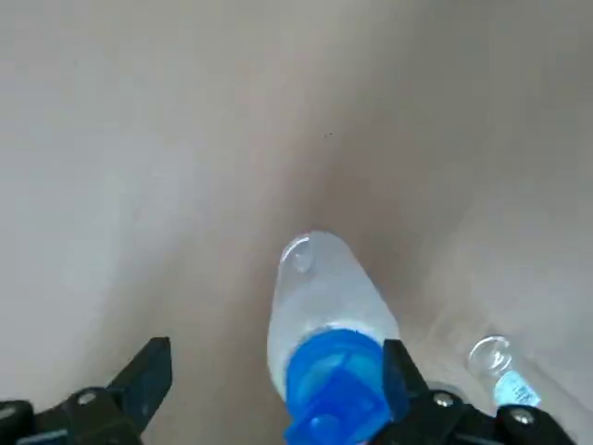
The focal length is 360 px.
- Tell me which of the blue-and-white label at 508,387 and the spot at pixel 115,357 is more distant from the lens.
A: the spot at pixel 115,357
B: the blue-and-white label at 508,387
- A
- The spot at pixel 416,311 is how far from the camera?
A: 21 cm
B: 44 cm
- B
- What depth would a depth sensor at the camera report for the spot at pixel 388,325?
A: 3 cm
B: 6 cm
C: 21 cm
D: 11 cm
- C
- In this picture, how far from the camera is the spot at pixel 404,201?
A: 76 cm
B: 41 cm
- B
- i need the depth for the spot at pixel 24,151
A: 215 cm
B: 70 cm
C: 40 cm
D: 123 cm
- C
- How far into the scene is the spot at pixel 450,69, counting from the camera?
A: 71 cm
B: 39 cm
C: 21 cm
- B
